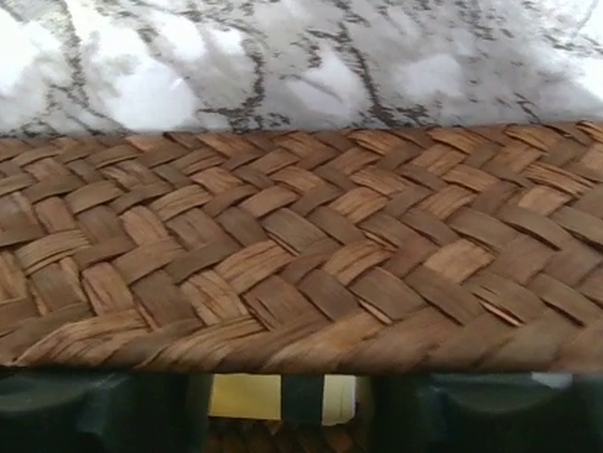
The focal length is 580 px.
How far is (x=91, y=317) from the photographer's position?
0.296 ft

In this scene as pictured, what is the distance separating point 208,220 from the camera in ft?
0.36

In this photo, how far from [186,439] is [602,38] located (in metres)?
0.12

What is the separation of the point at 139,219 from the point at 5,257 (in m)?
0.02

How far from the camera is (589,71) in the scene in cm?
13.0

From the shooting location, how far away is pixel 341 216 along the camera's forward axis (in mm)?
107

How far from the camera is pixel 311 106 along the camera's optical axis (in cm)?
14.0

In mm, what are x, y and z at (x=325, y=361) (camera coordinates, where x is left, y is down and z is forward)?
(-3, 19, 80)

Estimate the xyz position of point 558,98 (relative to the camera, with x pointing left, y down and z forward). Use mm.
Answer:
(-61, -30, 134)

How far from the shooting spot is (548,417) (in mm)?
39

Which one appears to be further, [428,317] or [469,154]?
[469,154]

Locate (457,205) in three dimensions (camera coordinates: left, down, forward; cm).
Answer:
(-2.9, -0.4, 10.8)

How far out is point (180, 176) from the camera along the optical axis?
0.409ft

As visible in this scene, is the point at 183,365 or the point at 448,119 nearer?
the point at 183,365

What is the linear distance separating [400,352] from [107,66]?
0.10 metres

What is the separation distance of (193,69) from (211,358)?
8.0 centimetres

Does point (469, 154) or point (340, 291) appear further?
point (469, 154)

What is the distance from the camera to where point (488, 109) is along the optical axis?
13.7 cm

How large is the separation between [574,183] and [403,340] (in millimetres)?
55

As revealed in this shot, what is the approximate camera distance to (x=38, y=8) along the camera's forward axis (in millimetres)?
133

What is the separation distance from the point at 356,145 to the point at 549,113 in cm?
4.8

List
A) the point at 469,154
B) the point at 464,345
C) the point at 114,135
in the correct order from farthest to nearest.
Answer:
1. the point at 114,135
2. the point at 469,154
3. the point at 464,345

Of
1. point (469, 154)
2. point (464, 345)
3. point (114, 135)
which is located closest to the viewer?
point (464, 345)
